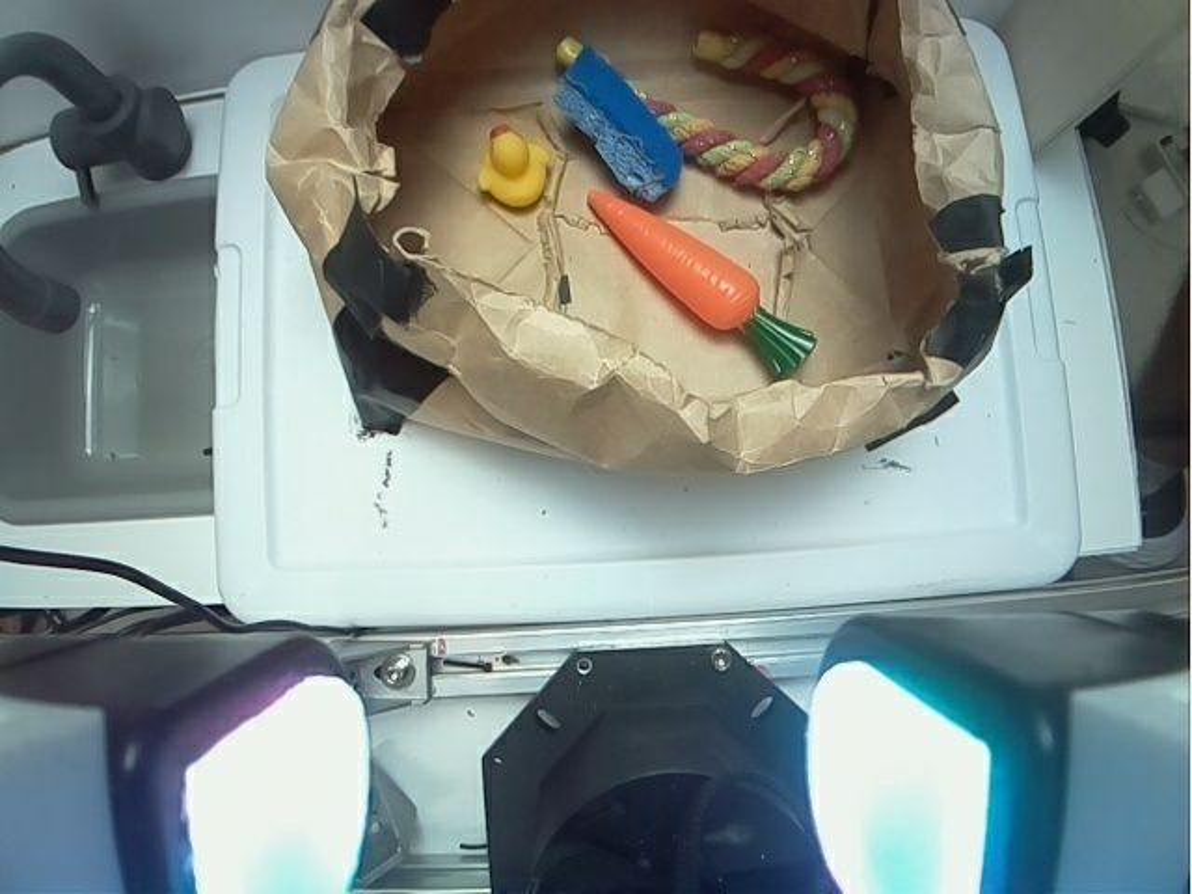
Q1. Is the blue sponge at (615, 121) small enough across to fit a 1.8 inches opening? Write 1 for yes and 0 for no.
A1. 1

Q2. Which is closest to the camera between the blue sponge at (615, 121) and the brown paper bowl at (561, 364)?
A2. brown paper bowl

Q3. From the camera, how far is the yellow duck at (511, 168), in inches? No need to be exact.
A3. 11

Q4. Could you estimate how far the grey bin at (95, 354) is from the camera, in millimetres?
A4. 307

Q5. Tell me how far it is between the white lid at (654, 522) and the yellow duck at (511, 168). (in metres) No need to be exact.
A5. 0.18

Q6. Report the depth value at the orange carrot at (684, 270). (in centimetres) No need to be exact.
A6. 28

